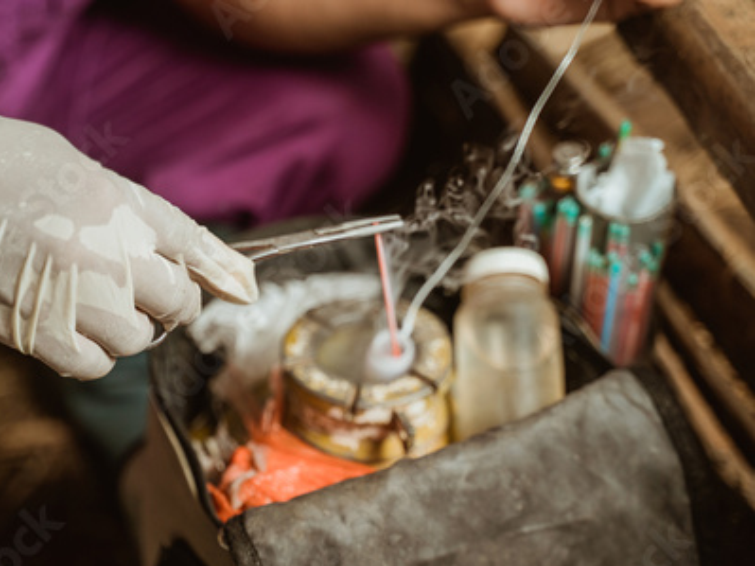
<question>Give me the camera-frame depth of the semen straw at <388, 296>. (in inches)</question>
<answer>I'd say 24.2 inches.</answer>
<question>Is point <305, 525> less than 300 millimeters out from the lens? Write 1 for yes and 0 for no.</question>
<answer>0</answer>
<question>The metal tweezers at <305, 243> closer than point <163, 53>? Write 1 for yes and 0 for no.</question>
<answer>1</answer>
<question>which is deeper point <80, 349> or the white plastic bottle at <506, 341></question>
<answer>The more distant is the white plastic bottle at <506, 341>.</answer>
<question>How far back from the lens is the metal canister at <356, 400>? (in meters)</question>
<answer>The depth is 0.608 meters.</answer>
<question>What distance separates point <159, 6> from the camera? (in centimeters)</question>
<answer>The camera is 76.2 centimeters from point <159, 6>.</answer>
